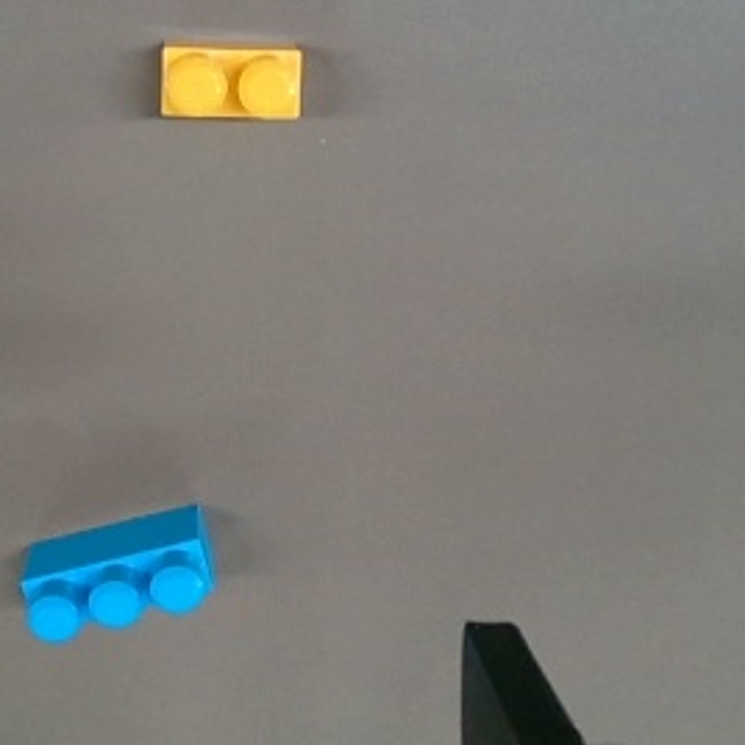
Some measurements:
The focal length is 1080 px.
What's the end-to-end length of the yellow block?
6.3 cm

How far back from the lens is the table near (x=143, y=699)?
61.8 cm

Looking at the yellow block, how wide is it?
3.2 cm

